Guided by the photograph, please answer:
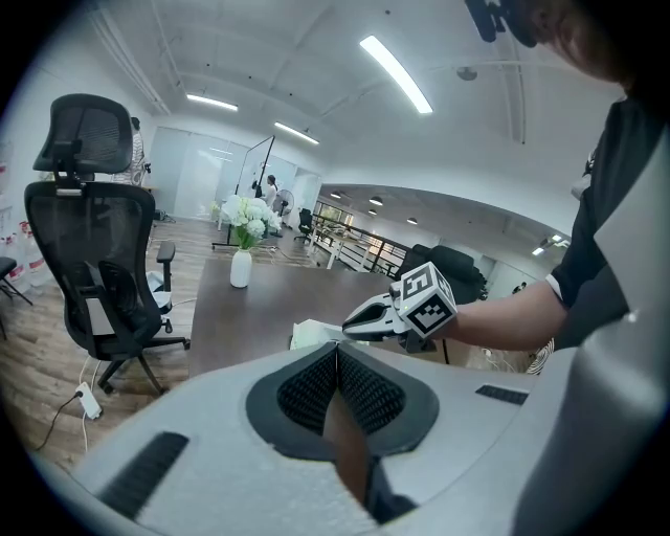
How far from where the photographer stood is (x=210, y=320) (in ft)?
1.001

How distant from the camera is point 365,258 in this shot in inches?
142.09

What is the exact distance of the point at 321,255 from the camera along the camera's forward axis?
14.036ft

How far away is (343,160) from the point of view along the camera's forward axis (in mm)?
4339

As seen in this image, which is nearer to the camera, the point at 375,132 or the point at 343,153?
the point at 375,132

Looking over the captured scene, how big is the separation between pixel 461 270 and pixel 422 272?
92.8 centimetres

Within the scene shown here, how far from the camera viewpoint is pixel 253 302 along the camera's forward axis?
1.422 ft

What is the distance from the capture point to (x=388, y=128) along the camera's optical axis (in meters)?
2.999

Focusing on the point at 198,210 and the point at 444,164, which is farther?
the point at 198,210

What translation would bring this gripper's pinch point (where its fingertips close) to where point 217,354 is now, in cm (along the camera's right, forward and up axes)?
(-23.4, 12.9, -12.2)

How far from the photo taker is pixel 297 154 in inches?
171.43

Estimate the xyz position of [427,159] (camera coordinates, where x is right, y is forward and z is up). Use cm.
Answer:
(182.5, 249.9, 204.5)

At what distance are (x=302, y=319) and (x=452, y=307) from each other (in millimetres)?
372

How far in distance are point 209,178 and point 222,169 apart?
43.6 centimetres

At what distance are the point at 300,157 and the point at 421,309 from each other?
560.4 cm

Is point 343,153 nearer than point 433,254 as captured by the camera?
No

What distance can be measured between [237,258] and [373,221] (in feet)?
17.125

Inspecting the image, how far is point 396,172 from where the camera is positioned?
10.045ft

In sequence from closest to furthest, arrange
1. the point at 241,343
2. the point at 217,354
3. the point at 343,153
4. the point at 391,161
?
the point at 217,354, the point at 241,343, the point at 391,161, the point at 343,153

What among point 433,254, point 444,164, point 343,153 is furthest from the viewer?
point 343,153

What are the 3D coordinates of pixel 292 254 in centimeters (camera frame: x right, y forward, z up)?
(-96.6, 358.3, 20.9)

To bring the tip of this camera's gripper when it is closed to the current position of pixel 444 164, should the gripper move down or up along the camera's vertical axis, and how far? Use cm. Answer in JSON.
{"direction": "up", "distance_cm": 187.3}

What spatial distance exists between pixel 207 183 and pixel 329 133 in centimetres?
372.5

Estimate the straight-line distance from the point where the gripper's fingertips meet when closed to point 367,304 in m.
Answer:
0.210

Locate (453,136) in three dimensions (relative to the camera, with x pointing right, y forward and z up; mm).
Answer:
(2197, 2008, 2348)

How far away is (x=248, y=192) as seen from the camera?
1.703 meters

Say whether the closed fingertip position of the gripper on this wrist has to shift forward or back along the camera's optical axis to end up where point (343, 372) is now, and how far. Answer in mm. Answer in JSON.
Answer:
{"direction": "back", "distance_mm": 18}
